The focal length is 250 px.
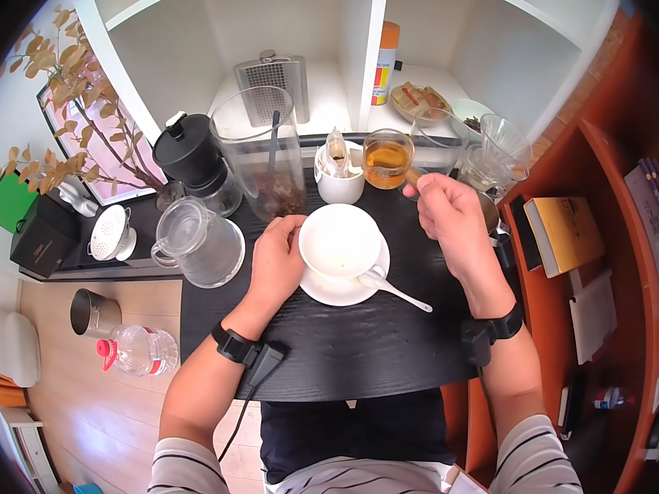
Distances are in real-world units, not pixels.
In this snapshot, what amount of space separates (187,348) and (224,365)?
12.1cm

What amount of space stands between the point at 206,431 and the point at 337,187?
409 mm

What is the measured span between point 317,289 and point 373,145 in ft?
0.700

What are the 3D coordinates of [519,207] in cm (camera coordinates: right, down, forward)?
(45.4, -9.9, 47.7)

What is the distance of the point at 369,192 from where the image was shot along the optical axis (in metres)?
0.435

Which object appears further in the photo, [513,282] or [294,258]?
[513,282]

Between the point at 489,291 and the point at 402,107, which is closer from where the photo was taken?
the point at 489,291

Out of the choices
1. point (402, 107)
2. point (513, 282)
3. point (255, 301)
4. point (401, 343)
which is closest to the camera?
point (255, 301)

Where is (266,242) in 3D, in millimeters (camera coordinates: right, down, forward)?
(-84, -7, 329)

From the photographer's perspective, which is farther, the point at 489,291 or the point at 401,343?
the point at 401,343

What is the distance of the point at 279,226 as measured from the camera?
0.337 meters

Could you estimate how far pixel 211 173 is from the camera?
337mm

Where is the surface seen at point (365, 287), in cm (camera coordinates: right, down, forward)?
(5.3, 5.8, 36.1)

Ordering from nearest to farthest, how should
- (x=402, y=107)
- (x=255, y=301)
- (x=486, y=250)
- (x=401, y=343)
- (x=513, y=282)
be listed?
(x=486, y=250) < (x=255, y=301) < (x=401, y=343) < (x=402, y=107) < (x=513, y=282)

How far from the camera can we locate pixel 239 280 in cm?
37.6

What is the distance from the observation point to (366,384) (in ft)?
1.052

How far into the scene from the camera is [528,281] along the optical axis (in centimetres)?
43.8

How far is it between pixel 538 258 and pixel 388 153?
431 millimetres

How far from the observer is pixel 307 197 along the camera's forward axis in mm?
432

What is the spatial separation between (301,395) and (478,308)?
265mm

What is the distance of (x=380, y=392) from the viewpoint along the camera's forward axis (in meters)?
0.313

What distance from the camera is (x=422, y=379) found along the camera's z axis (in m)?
0.321

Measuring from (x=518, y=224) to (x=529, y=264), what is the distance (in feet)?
0.327
